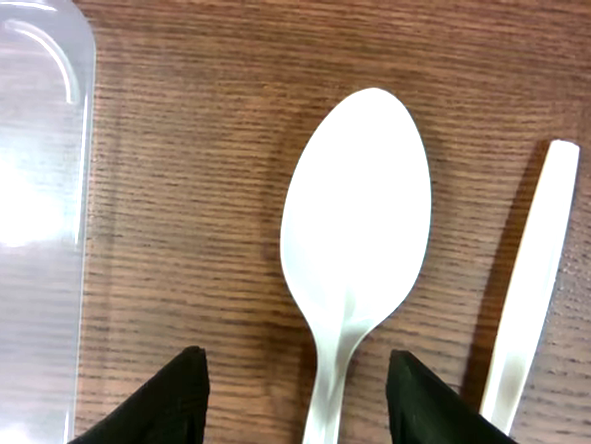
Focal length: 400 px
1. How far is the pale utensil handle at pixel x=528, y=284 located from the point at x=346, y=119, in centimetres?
6.7 centimeters.
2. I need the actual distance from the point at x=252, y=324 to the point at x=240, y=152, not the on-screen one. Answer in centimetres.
4.9 centimeters.
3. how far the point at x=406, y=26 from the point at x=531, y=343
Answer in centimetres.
9.6 centimeters.
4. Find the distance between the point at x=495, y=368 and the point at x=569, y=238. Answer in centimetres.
4.2 centimeters.
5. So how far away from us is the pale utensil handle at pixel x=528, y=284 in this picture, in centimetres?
10.9 centimeters.
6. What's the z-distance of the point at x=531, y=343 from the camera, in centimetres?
11.1 centimeters.
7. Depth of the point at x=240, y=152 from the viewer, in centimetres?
11.5 centimeters.
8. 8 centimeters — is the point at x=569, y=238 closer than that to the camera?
No.
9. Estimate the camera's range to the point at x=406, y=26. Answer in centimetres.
11.4 centimeters.
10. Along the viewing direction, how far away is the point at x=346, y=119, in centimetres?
10.1 centimeters.
